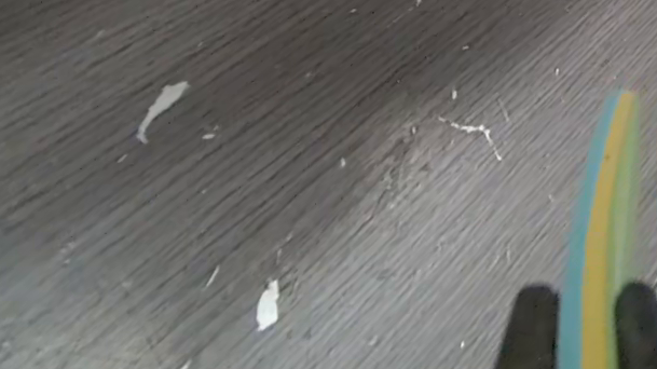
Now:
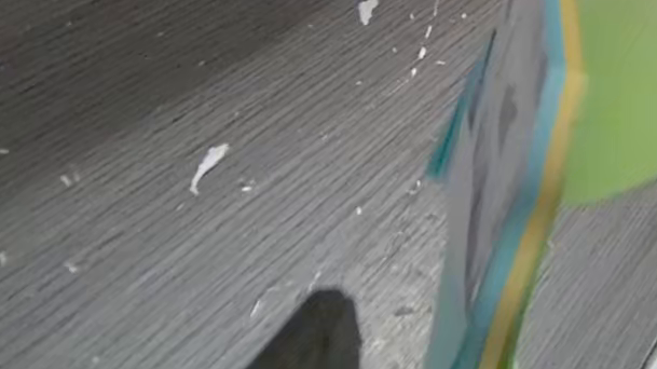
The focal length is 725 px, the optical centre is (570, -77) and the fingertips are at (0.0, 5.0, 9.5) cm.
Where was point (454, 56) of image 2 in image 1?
out of view
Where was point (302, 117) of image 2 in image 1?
[282, 50]
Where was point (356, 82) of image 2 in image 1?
[350, 10]
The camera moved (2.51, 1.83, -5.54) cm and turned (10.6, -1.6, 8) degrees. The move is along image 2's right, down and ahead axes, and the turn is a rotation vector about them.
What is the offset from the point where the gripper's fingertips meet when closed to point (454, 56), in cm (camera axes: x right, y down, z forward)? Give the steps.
Match in image 1: out of view, so can't triangulate
Depth ≈ 30.2 cm
Right of the camera ≈ -4.8 cm
Down from the camera ≈ 5.2 cm
From the fingertips = (right, down, depth) - fingertips = (-4.8, 5.2, 30.2) - (0.0, 5.0, 9.5) = (-4.8, 0.2, 20.7) cm
Between the fingers? no
